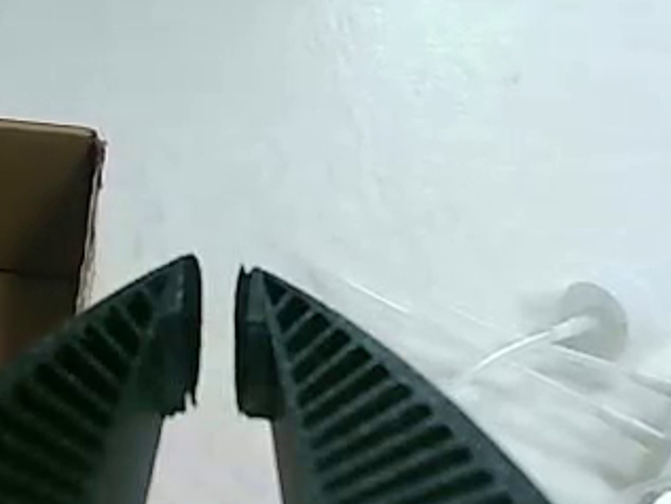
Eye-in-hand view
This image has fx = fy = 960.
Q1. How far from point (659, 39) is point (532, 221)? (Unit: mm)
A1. About 157 mm apart.

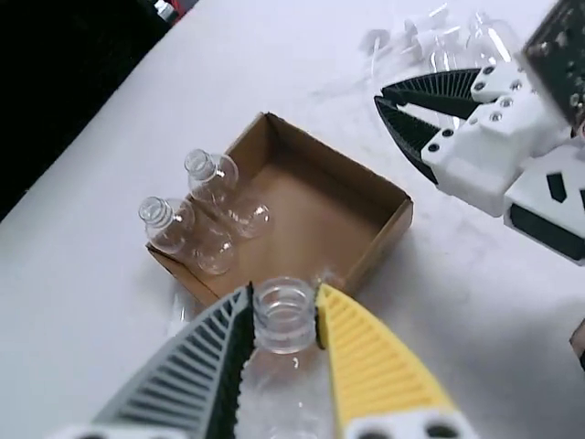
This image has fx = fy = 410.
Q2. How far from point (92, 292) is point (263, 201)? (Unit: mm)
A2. About 182 mm apart.

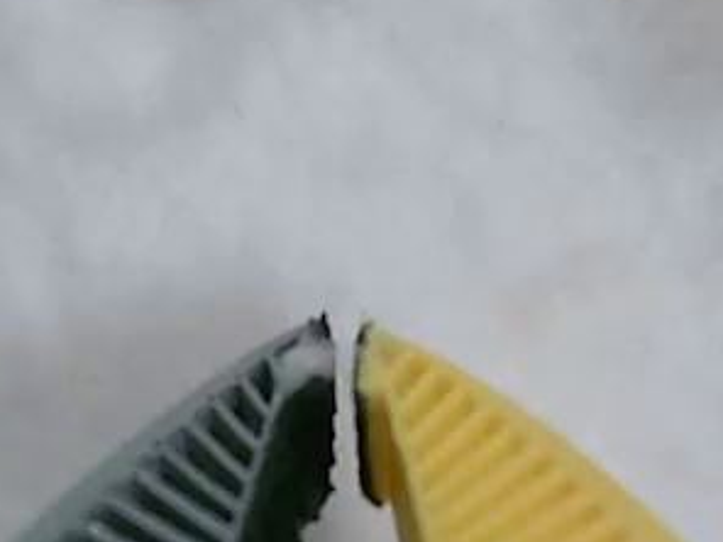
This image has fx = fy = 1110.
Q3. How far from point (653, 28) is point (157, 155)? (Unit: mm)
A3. About 90 mm apart.

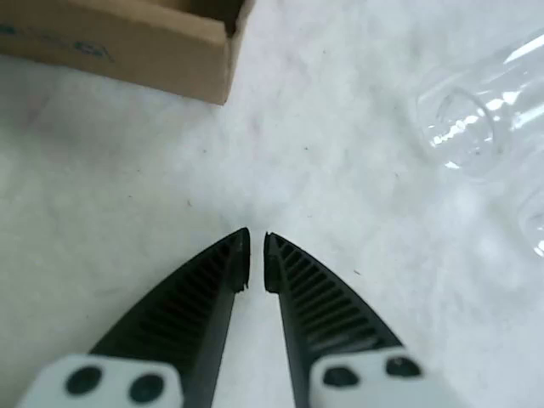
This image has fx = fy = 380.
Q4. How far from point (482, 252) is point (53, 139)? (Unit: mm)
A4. About 210 mm apart.

